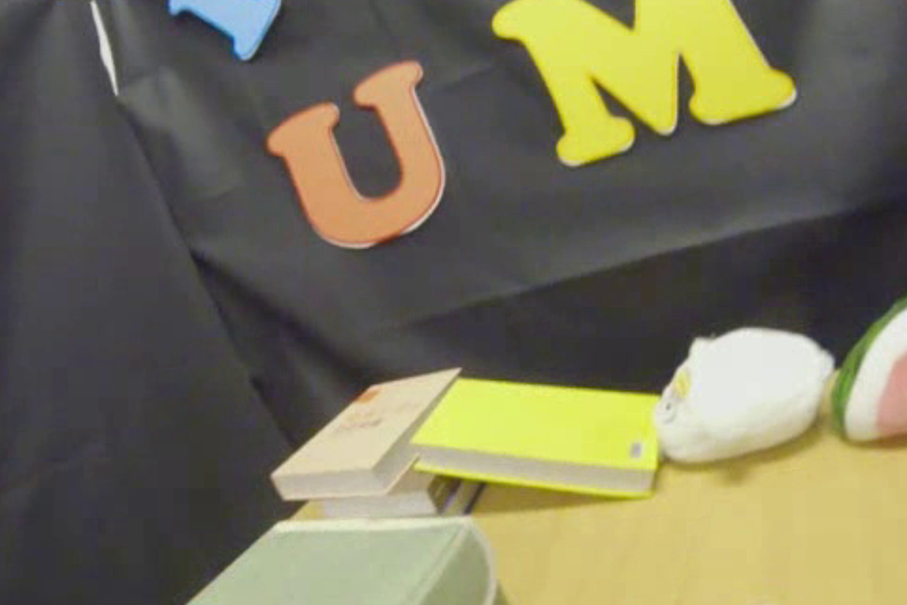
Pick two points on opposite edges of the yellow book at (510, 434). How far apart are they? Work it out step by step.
Actual size ≈ 24.8 cm
Edges: (420, 426), (657, 447)
Size in pixels = √((657 - 420)² + (447 - 426)²) = 238 px
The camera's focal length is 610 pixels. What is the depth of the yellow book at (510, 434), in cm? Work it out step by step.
Distance from the camera = focal length × actual size / size in pixels = 610 × 24.8 / 238 = 63.6 cm
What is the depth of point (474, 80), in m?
0.79
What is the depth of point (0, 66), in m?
0.80
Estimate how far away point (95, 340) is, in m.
0.96
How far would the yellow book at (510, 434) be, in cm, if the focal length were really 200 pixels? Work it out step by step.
Distance from the camera = focal length × actual size / size in pixels = 200 × 24.8 / 238 = 20.8 cm
